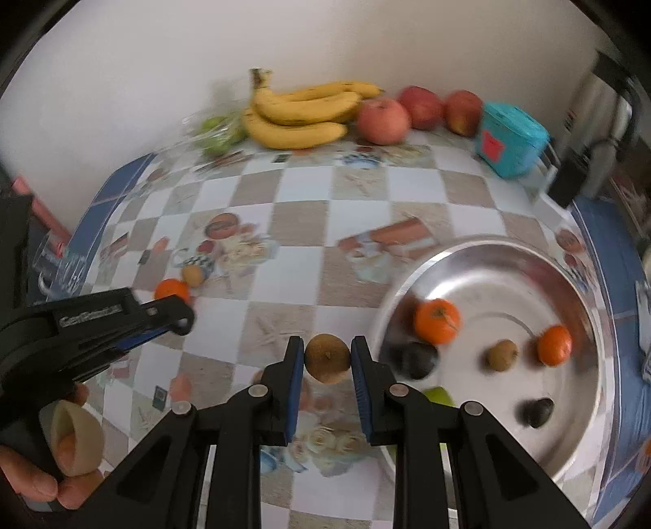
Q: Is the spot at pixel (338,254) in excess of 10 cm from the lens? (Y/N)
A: Y.
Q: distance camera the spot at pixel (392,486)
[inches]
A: The depth is 5.4 in.
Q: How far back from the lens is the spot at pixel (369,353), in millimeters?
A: Looks like 104 mm.
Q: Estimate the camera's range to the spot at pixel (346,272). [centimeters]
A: 22.8 cm.
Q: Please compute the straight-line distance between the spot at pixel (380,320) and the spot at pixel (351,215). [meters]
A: approx 0.129 m
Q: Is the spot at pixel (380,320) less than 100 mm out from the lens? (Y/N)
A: N.
